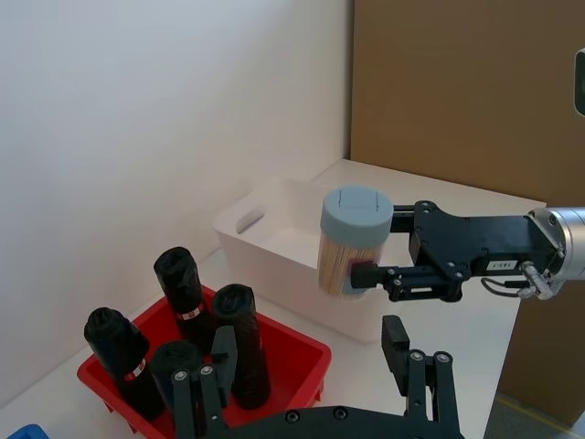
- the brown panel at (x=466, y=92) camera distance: 754 mm
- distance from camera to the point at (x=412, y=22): 754 mm
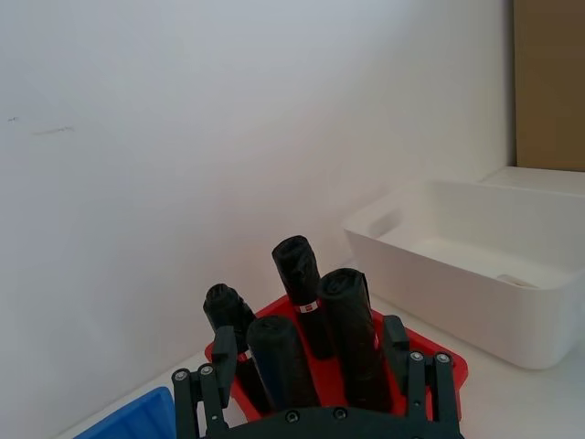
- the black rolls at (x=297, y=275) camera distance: 386 mm
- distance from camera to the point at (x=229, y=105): 493 mm
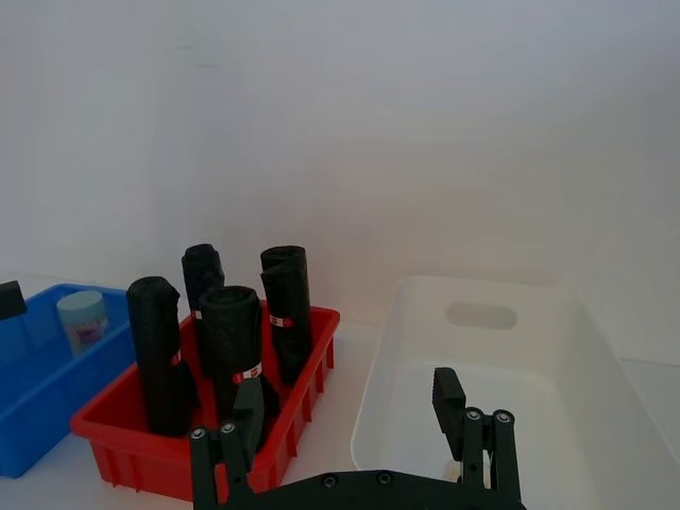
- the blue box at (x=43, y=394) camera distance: 380 mm
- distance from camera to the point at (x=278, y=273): 418 mm
